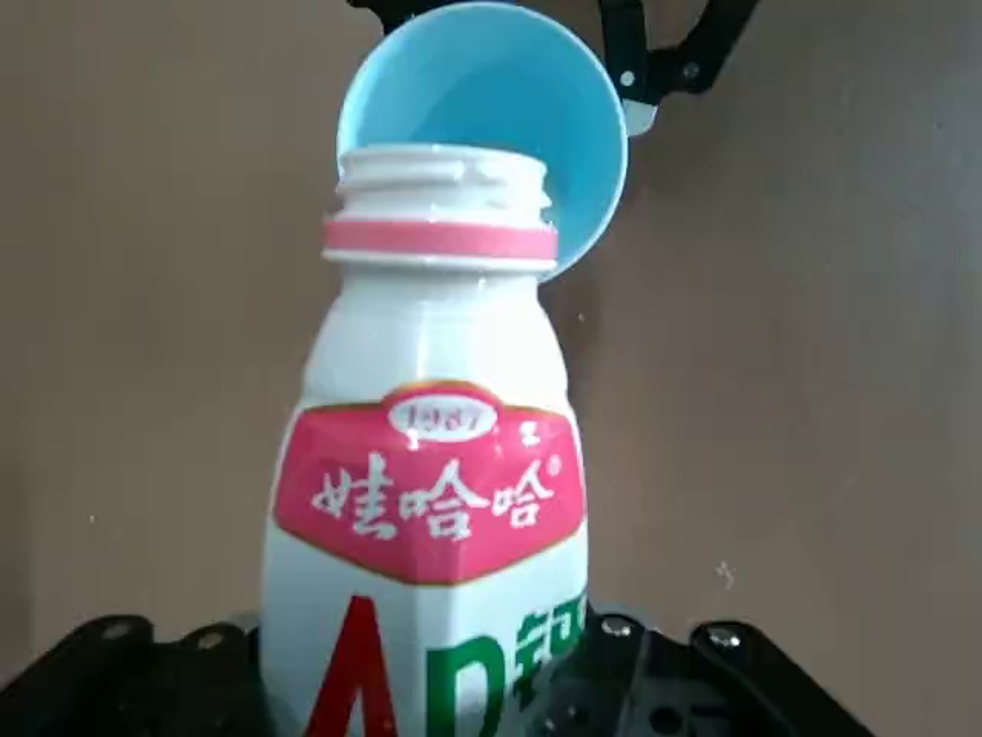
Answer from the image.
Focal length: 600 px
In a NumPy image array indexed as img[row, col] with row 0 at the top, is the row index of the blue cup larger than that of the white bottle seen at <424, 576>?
no
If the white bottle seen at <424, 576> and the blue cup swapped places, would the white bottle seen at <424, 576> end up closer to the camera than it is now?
no
